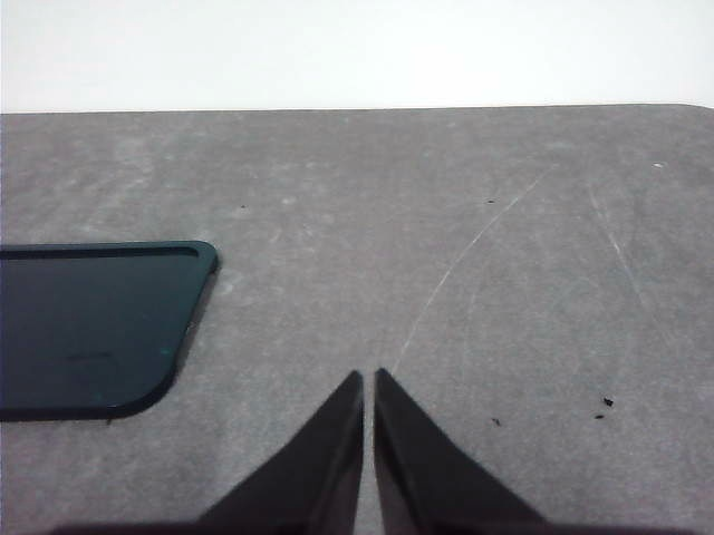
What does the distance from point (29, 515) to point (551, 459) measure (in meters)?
0.230

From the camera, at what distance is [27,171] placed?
1.666 feet

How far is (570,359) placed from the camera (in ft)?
0.946

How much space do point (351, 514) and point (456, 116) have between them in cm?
60.7

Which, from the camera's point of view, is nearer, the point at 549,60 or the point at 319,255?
the point at 319,255

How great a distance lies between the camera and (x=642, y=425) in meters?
0.251

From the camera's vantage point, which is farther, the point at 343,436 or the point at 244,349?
the point at 244,349

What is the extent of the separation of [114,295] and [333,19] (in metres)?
0.441

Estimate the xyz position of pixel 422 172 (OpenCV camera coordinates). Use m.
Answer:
(0.057, -0.095, 0.506)

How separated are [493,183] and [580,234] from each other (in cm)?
10.8

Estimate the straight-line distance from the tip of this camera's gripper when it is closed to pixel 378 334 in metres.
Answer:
0.182

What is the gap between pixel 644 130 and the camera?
23.71 inches

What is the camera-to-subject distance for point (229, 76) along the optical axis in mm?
643

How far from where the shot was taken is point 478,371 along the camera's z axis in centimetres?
28.0

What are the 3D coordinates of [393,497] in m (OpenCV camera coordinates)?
(0.005, 0.043, 0.094)

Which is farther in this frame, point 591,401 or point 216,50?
point 216,50

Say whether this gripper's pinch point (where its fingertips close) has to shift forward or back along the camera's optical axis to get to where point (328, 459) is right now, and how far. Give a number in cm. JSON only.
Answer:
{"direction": "back", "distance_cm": 4.2}

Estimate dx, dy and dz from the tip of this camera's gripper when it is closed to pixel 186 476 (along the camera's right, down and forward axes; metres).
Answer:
(-0.081, 0.065, 0.104)

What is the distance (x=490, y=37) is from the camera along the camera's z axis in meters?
0.629

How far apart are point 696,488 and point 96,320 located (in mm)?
333

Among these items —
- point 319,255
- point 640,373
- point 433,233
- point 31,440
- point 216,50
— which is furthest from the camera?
point 216,50

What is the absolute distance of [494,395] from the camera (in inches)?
10.48

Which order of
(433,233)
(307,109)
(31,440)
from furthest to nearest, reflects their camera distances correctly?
(307,109) → (433,233) → (31,440)

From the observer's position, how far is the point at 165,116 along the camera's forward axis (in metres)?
0.647

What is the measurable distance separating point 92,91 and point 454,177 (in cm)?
48.4

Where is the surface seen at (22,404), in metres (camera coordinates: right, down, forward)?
(-0.173, 0.070, 0.255)

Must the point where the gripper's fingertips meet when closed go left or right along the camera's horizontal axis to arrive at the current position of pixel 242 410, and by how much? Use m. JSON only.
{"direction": "left", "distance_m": 0.064}
